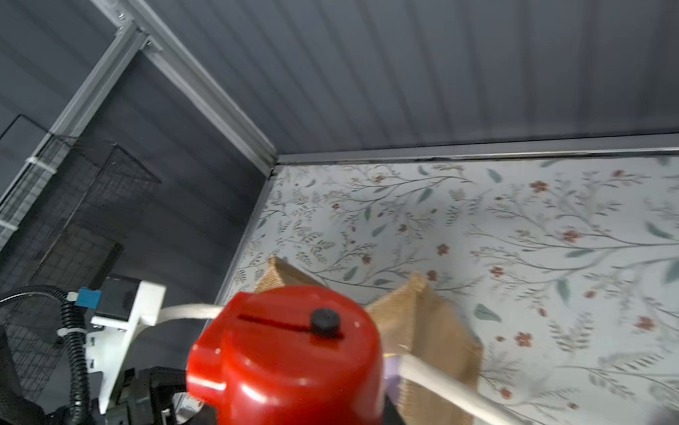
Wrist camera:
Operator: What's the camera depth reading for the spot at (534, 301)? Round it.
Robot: 42 cm
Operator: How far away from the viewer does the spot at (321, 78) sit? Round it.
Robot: 57 cm
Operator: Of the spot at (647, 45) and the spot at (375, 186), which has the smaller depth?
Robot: the spot at (647, 45)
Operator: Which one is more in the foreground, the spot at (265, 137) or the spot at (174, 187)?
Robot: the spot at (174, 187)
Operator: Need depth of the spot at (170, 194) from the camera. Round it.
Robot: 64 cm
